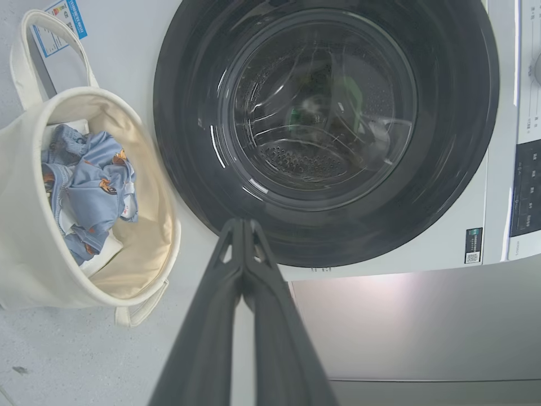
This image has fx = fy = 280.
<question>whats closer to the camera the point at x=32, y=316 or the point at x=154, y=334
Format: JSON</question>
<answer>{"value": "point at x=32, y=316"}</answer>
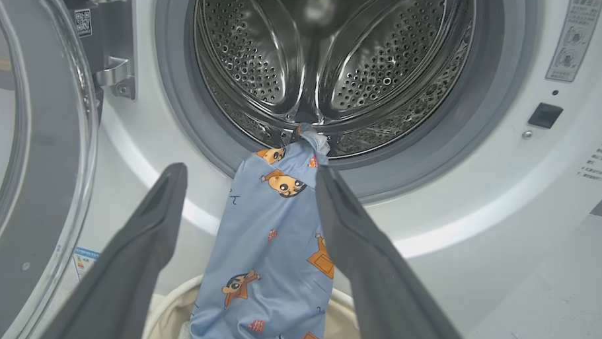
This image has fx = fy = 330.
<question>whats closer to the camera the point at x=538, y=73 or the point at x=559, y=180
Format: JSON</question>
<answer>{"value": "point at x=538, y=73"}</answer>
